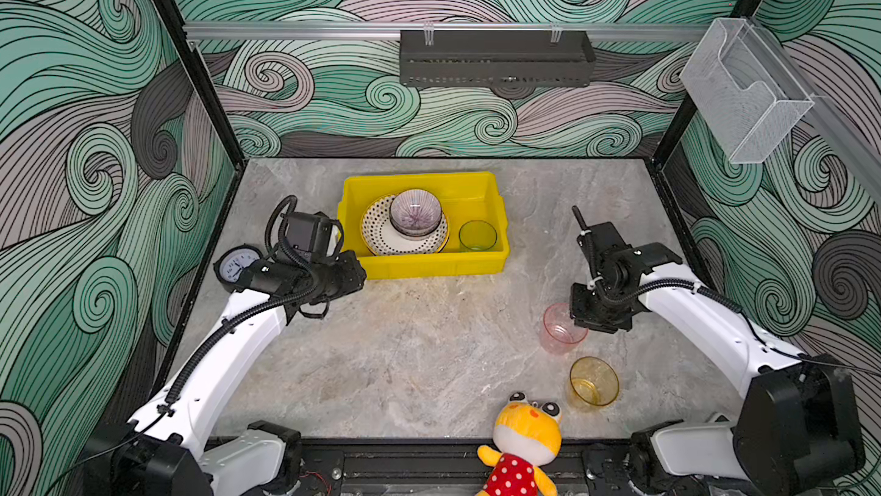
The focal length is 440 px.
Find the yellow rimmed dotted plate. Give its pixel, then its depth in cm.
(378, 235), 102.7 cm
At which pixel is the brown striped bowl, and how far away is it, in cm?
(413, 212), 102.5 cm
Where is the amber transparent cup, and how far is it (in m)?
(594, 386), 0.835 m
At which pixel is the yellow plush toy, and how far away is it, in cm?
(527, 437), 71.8 cm
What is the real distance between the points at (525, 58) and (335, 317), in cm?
69.1
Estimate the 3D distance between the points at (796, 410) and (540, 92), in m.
0.846
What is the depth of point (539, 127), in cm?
120.2
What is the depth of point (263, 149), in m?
1.256
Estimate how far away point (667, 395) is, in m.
0.835
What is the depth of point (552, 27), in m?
0.956
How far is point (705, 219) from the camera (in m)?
1.082
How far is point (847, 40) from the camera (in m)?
0.720
